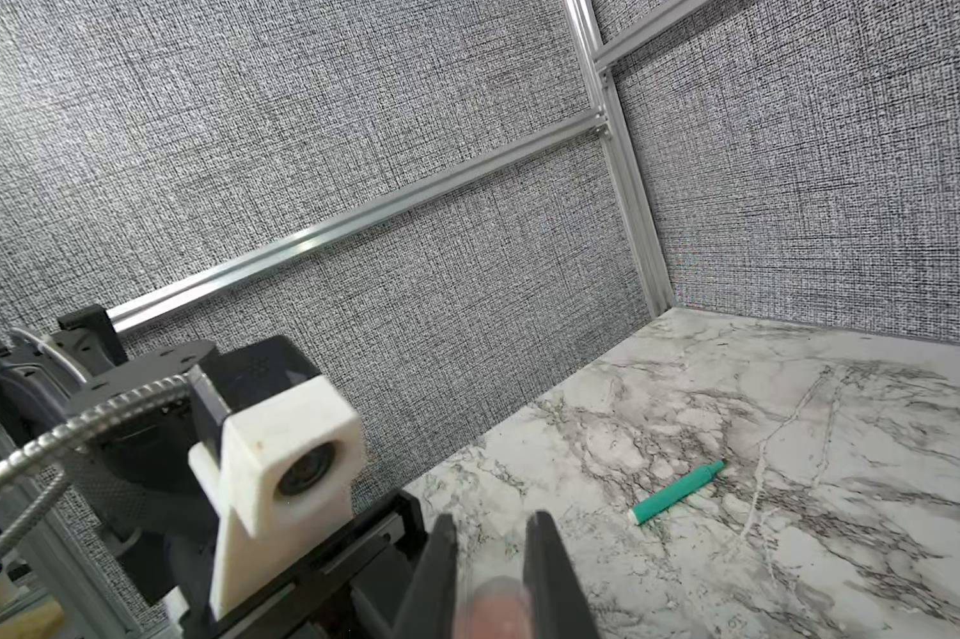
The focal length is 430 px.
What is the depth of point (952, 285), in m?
0.506
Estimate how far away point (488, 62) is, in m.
0.748
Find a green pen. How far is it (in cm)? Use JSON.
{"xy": [696, 479], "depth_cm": 45.1}
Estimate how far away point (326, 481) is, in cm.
13.1
